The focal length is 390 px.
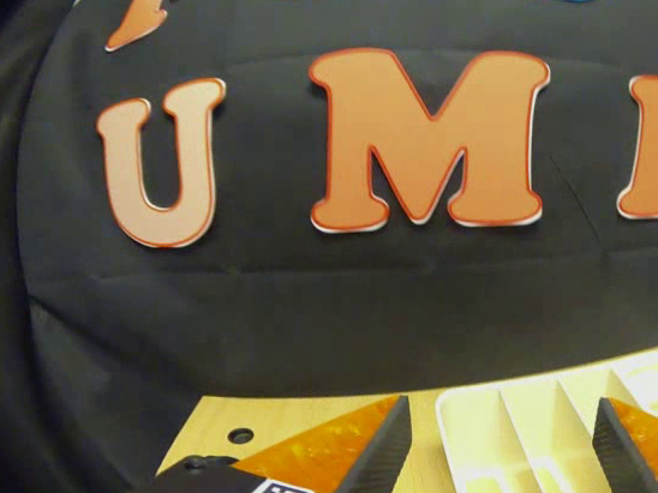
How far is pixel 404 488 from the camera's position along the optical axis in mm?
452

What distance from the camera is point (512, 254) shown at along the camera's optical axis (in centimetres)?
58.5

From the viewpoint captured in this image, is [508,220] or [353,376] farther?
[353,376]

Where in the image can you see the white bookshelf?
(528, 457)

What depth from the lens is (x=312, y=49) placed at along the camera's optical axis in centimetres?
55.0

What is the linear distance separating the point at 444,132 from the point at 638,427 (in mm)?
530

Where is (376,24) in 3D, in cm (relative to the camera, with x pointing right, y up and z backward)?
(3.2, 39.0, -51.7)

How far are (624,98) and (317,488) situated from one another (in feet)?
2.32

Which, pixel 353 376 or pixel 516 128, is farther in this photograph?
pixel 353 376

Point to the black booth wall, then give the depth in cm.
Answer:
[408,295], 64.8 cm

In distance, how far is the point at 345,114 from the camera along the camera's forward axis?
554 millimetres

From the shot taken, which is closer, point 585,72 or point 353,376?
point 585,72

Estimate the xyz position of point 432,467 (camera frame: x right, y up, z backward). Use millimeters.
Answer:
(120, -378, -483)

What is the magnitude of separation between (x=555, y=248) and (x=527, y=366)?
0.29 metres

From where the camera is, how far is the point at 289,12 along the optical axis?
544 mm

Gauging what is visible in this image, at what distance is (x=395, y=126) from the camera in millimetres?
546

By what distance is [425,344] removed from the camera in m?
0.68

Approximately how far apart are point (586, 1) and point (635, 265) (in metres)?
0.58

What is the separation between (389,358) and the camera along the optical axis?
69.9 cm
